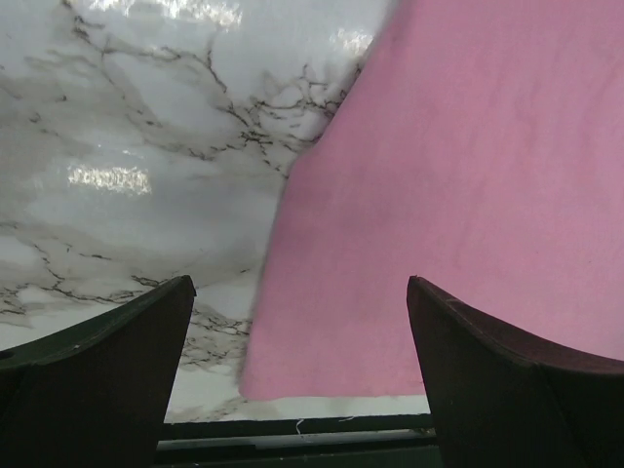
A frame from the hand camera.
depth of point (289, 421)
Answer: About 0.261 m.
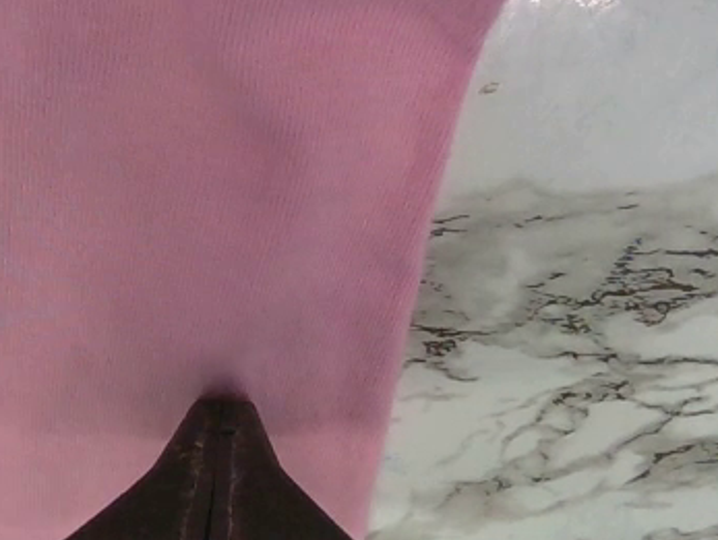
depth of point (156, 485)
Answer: About 0.099 m.
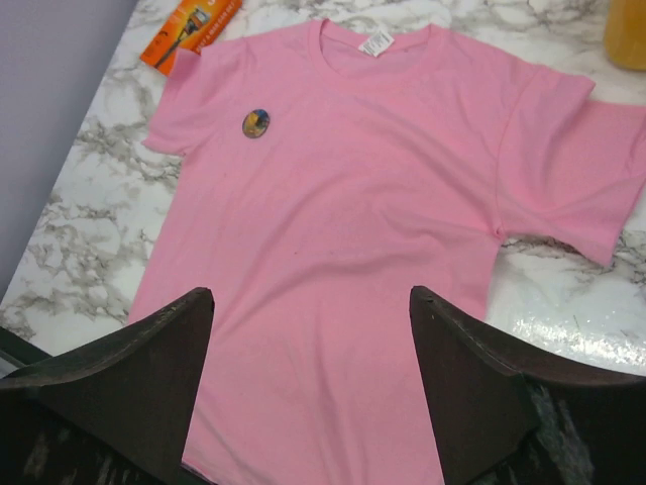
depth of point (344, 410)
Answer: About 0.415 m.
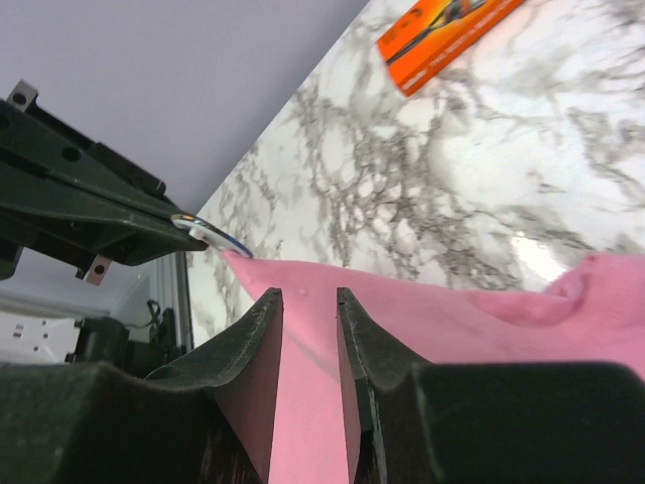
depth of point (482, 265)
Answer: About 0.321 m.
